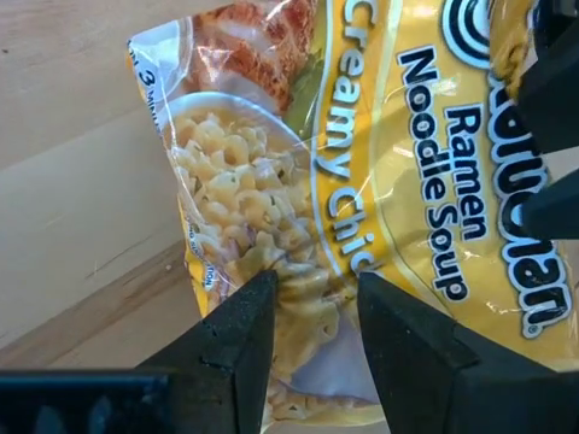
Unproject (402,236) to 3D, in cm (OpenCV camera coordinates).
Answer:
(2.9, 0.5, 10.0)

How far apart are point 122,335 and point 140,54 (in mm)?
72

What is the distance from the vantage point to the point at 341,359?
10.3 centimetres

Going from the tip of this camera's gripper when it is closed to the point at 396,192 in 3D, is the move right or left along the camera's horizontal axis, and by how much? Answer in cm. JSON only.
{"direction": "right", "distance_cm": 1.9}

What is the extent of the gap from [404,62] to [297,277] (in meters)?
0.06

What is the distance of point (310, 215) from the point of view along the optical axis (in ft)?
0.32

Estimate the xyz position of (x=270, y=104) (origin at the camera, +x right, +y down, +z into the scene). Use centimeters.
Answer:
(-0.5, -2.7, 9.5)

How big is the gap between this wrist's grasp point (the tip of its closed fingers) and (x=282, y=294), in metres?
0.01

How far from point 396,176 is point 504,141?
0.096 ft

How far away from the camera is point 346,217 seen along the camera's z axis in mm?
99

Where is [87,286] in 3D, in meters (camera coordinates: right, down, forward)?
(-0.053, 0.018, 0.101)

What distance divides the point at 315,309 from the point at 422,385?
1.47 inches

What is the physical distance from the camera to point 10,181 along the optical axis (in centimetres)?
9.5

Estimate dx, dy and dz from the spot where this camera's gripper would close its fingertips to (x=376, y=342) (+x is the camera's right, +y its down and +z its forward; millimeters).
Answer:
(12, 8, -21)

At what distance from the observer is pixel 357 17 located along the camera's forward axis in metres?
0.09

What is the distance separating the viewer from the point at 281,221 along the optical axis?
0.10 m

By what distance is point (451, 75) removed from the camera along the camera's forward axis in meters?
0.10

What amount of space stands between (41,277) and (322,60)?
0.09m

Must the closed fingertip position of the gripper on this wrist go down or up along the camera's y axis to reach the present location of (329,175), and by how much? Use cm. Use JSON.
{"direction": "up", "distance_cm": 3.1}

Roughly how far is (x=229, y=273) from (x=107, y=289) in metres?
0.03

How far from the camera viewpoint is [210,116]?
3.65 inches

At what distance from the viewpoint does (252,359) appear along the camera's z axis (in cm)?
7.2
